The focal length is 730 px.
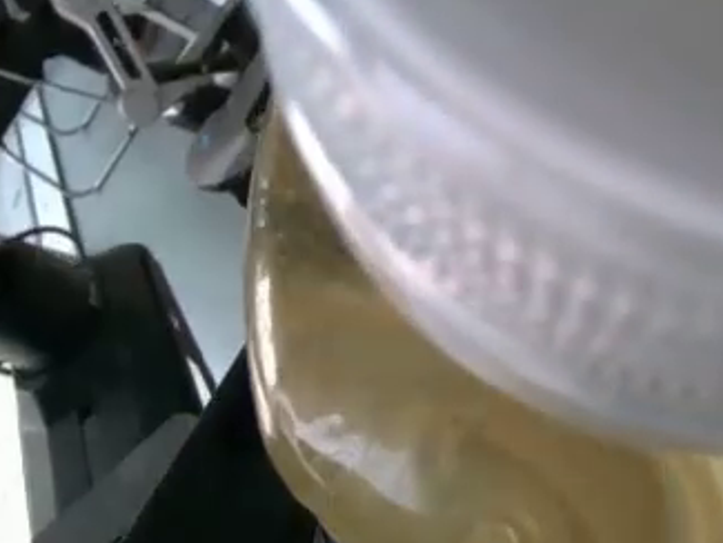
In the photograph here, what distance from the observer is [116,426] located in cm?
55.7

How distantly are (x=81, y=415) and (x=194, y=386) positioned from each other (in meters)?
0.094

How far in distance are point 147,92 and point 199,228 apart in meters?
0.475

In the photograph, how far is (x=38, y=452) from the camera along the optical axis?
580 millimetres

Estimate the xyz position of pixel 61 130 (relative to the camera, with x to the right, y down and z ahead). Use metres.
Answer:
(-1.165, -0.560, 3.103)

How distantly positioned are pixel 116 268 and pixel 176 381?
0.142 meters

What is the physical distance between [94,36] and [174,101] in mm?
244

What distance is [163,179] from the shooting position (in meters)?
2.449

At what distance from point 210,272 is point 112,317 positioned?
1.476 metres

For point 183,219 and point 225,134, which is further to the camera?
point 183,219

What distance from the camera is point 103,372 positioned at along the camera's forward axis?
59.3cm

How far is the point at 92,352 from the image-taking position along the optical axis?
1.998 ft

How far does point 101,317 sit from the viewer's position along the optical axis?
0.625 meters

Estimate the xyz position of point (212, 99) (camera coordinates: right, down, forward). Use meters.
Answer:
(-0.369, -0.440, 1.937)

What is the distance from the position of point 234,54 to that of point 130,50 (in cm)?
25.4

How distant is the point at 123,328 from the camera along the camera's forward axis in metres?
0.610

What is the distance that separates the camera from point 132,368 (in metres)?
0.582

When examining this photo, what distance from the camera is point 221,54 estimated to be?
1947 mm

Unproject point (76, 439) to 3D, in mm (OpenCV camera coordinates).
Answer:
(-203, 122, 570)
